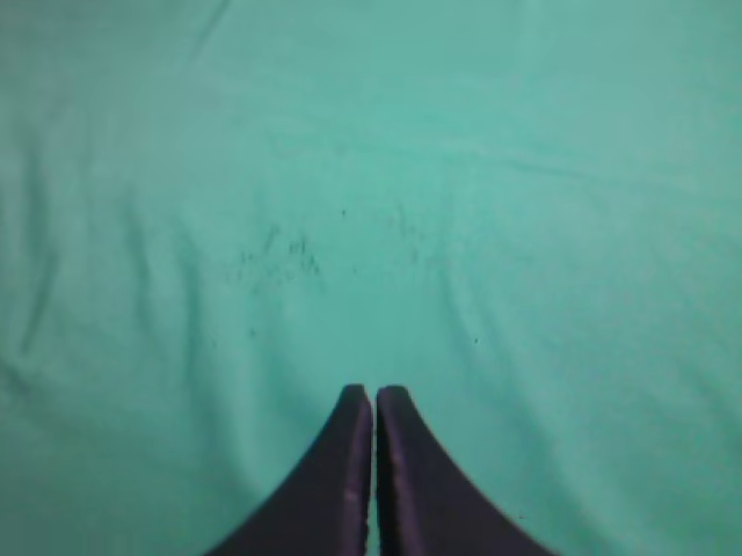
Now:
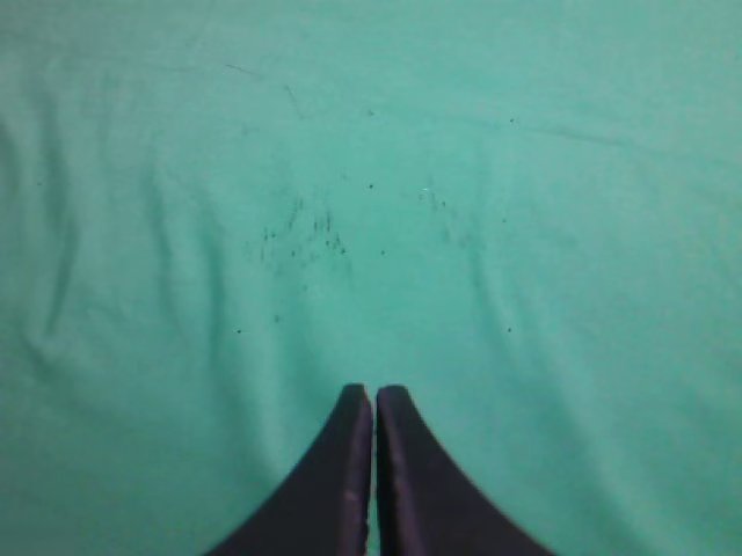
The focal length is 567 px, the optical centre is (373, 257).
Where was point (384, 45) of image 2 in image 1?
[354, 91]
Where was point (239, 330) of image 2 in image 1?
[216, 346]
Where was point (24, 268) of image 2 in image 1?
[2, 292]
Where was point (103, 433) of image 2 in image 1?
[76, 449]
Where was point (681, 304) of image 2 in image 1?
[631, 312]
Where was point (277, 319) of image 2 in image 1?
[253, 334]
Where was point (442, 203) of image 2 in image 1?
[410, 226]
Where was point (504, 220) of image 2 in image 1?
[468, 241]
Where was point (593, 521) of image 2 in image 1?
[561, 515]
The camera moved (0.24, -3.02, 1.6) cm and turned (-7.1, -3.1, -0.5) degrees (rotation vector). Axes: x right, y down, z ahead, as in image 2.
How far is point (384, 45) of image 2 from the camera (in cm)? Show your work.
In image 1: (354, 91)
Lens distortion: small
Without the rotation = (354, 91) rotated by (7.1, 3.1, 0.5) degrees = (386, 11)
Shift in y = 11 - 45 = -34 px
Pixels from centre = 11 - 257 = -246 px
Depth = (focal length * move down - pixels from centre * move ahead) / shift = (567 * (-3.02) - (-246) * 1.6) / (-34) = (-1712.34 - (-393.6)) / (-34) = -1318.74 / (-34) = 38.8 cm
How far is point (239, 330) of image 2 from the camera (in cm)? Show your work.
In image 1: (216, 346)
Lens distortion: small
Without the rotation = (216, 346) rotated by (7.1, 3.1, 0.5) degrees = (250, 273)
Shift in y = 273 - 330 = -57 px
Pixels from centre = 273 - 257 = 16 px
Depth = (focal length * move down - pixels from centre * move ahead) / shift = (567 * (-3.02) - 16 * 1.6) / (-57) = (-1712.34 - 25.6) / (-57) = -1737.94 / (-57) = 30.5 cm
